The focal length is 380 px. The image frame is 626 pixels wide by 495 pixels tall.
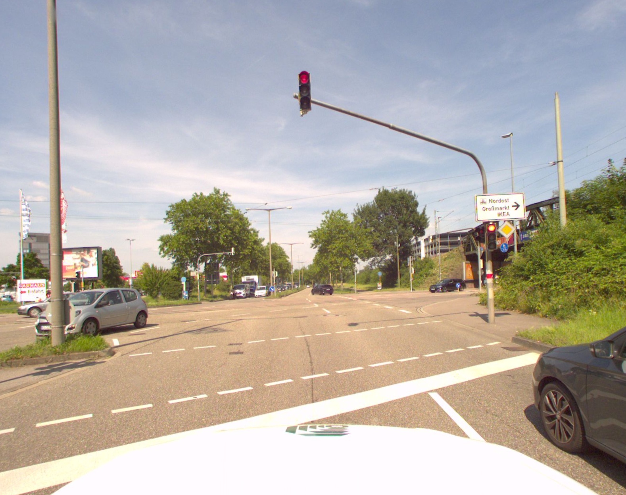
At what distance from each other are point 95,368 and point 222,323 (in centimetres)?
741

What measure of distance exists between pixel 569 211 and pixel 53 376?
22.5 m

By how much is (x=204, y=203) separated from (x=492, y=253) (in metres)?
43.7

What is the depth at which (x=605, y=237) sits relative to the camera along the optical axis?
1479cm

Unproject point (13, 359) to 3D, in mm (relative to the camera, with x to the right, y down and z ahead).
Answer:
(-5834, 2159, 7301)

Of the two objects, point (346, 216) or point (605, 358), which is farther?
point (346, 216)

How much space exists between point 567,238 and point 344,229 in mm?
41810

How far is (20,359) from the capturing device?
7321mm

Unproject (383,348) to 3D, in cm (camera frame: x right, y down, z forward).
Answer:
(153, 220, 833)

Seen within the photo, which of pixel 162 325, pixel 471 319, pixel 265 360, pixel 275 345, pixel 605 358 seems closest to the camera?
pixel 605 358

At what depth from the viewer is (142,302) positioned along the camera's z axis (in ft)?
45.7

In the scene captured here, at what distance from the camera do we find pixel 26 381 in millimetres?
6083

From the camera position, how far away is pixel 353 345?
8.82 m

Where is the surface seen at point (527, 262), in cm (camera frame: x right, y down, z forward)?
(937, 67, 1689)

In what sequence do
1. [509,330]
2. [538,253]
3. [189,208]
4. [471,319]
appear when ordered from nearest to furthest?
1. [509,330]
2. [471,319]
3. [538,253]
4. [189,208]

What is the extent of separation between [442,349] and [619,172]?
18757 mm

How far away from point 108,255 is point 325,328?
159ft

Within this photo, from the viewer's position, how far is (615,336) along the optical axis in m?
2.83

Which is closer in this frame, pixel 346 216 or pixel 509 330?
pixel 509 330

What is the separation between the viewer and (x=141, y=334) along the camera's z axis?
11742 millimetres

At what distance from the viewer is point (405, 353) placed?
760cm

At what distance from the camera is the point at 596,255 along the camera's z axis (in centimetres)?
1372

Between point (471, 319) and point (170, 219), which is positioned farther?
point (170, 219)
